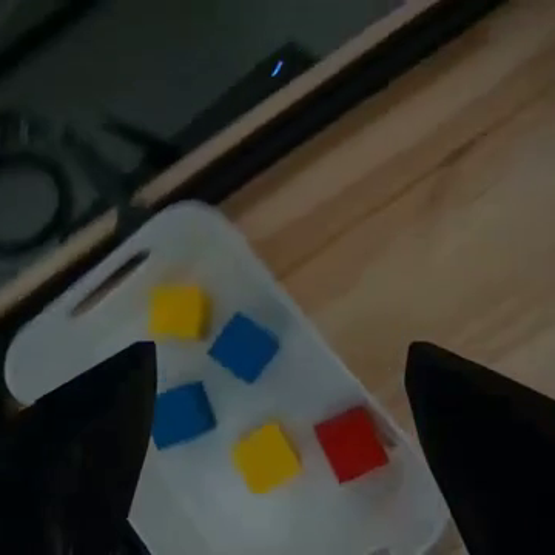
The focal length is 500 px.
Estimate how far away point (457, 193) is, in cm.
31.0
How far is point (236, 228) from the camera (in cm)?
33.1
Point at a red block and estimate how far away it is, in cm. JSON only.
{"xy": [349, 432], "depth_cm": 27.4}
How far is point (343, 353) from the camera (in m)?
0.306
